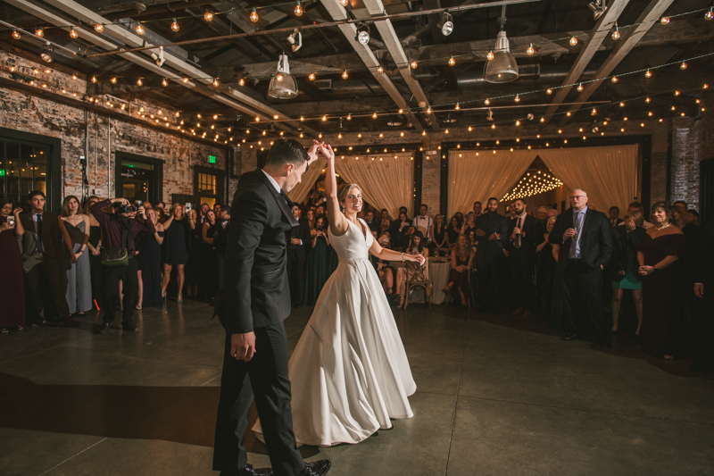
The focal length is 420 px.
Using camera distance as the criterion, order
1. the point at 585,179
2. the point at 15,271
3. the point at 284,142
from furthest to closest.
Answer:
the point at 585,179, the point at 15,271, the point at 284,142

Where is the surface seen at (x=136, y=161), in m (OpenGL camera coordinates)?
(-4.65, 1.62, -8.91)

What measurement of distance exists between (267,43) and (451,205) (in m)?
5.91

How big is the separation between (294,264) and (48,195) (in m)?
4.41

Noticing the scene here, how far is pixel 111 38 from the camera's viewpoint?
219 inches

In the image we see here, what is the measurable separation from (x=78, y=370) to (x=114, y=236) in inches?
69.5

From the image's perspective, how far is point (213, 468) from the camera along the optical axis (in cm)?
199

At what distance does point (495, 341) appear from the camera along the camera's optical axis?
4.78m

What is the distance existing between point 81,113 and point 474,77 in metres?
7.15

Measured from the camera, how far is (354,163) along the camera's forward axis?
11500 millimetres

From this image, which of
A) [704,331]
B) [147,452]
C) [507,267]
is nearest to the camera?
[147,452]

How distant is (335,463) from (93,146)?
795 cm

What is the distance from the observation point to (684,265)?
4207 millimetres

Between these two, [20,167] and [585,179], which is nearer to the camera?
[20,167]

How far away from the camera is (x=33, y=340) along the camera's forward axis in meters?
4.59

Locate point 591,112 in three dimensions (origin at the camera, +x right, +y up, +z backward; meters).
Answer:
(4.91, 2.64, -8.84)

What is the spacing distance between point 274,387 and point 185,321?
4.18 metres

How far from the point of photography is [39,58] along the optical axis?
682 cm

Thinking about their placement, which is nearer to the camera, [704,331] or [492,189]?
[704,331]

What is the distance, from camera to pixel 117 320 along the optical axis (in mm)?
5605

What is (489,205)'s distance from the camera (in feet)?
24.8

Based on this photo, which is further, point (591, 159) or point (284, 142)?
point (591, 159)

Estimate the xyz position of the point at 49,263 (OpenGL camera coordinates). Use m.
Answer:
(-3.88, -0.32, -5.33)
